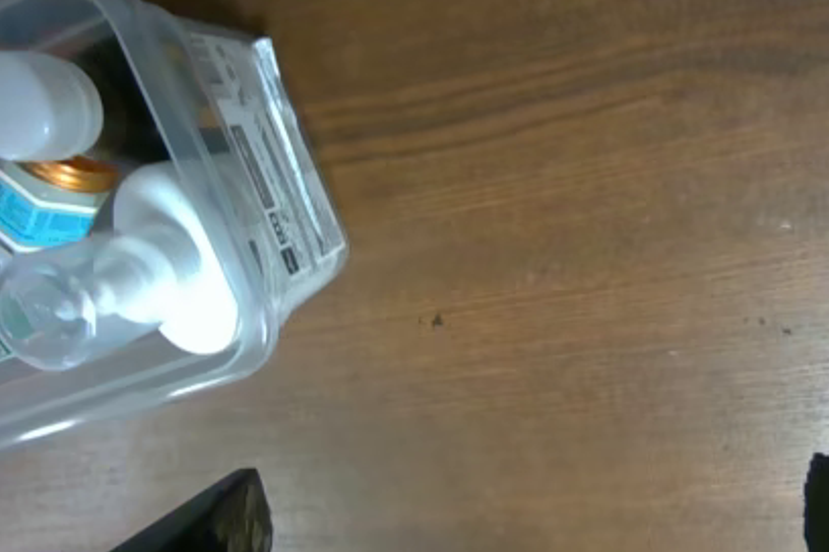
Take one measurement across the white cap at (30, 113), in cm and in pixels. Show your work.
Physical size ≈ 2.9 cm
Edges: (30, 51), (30, 159)
Size in pixels = 159 - 51 = 108 px
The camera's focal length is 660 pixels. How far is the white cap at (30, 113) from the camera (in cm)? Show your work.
Distance = focal length × physical size / size in pixels = 660 × 2.9 / 108 = 17.7 cm
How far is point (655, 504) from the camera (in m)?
0.310
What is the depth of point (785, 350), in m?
0.282
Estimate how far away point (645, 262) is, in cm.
28.2
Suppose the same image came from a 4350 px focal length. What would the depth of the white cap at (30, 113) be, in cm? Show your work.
Distance = focal length × physical size / size in pixels = 4350 × 2.9 / 108 = 116.8 cm
